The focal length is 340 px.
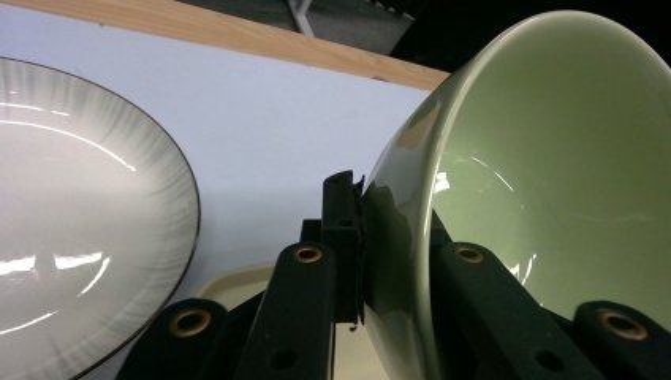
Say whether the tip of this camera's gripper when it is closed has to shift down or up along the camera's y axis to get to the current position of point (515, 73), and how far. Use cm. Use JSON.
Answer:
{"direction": "up", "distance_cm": 5.1}

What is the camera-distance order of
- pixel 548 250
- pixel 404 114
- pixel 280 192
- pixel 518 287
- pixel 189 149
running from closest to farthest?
pixel 518 287
pixel 548 250
pixel 189 149
pixel 280 192
pixel 404 114

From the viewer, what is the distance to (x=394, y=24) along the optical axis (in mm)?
2429

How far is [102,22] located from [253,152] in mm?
187

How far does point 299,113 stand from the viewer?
339 millimetres

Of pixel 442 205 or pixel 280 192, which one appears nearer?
pixel 442 205

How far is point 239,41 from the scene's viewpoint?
391 mm

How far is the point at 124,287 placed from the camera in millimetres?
172

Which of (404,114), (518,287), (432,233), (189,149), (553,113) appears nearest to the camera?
(518,287)

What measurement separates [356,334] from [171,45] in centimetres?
28.6

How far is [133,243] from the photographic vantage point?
0.188 meters

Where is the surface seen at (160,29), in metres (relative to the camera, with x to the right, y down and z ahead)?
(-0.173, -0.159, 0.338)

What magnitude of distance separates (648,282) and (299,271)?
0.543 ft

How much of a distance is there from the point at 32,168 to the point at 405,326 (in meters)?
0.219

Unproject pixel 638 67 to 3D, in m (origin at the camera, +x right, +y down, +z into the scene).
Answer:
(0.104, -0.042, 0.118)

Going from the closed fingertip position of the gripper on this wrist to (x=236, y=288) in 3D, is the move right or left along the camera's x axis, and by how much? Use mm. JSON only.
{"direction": "left", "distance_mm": 69}

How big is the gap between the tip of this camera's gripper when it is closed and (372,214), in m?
0.022

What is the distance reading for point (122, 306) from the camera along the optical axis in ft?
0.537

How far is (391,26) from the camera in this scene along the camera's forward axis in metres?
2.366

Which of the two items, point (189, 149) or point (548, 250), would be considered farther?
point (189, 149)

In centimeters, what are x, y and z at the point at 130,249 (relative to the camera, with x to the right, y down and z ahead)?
(-11.2, 3.2, 18.6)

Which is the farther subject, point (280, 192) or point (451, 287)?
point (280, 192)

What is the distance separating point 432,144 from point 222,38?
37.3 cm

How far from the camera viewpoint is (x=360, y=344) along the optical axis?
229 mm

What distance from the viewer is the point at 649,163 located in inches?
5.72

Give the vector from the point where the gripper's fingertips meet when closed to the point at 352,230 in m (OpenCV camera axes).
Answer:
(-0.006, 0.002, -0.031)

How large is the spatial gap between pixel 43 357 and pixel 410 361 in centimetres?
15.9
